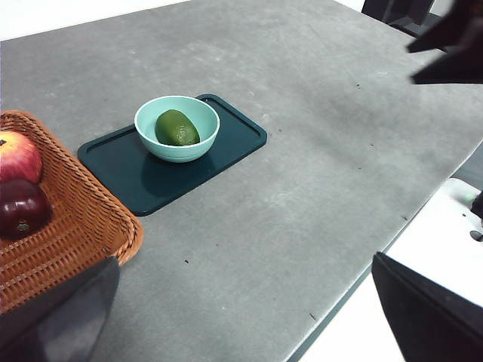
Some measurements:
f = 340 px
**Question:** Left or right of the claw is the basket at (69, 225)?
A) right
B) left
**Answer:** B) left

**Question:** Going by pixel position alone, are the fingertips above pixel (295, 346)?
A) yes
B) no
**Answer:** A) yes

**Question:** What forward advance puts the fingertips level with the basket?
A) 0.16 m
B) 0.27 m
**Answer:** B) 0.27 m

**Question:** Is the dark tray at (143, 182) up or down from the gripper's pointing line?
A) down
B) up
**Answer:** A) down

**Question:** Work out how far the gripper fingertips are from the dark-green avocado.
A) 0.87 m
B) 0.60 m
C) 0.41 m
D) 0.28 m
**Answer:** C) 0.41 m

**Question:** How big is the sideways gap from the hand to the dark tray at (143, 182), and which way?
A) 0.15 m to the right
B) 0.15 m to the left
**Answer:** B) 0.15 m to the left

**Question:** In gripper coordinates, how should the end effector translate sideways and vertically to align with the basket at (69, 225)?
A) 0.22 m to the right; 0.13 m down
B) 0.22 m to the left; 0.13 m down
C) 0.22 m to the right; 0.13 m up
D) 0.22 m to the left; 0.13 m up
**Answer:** B) 0.22 m to the left; 0.13 m down

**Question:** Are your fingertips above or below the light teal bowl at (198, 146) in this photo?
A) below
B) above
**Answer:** A) below

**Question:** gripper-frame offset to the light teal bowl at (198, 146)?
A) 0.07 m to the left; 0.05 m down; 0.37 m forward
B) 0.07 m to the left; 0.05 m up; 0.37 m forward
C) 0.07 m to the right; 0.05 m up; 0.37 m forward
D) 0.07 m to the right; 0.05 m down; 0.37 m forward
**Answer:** A) 0.07 m to the left; 0.05 m down; 0.37 m forward

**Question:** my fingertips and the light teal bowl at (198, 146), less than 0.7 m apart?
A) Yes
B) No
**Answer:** A) Yes

